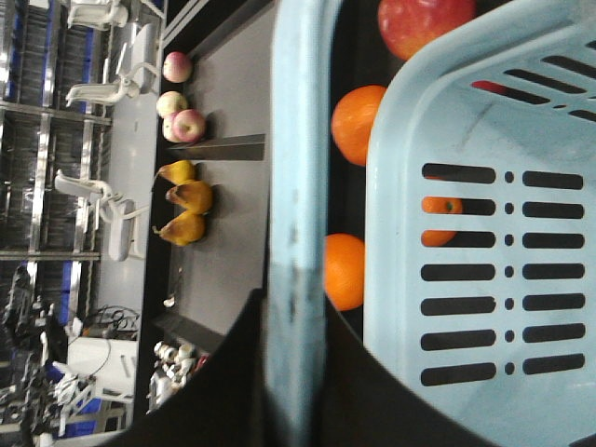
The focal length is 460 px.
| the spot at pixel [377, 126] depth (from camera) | 0.220 m |
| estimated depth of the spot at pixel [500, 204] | 0.249 m |
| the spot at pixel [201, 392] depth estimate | 0.072 m |
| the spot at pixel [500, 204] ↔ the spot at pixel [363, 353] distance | 0.195 m |
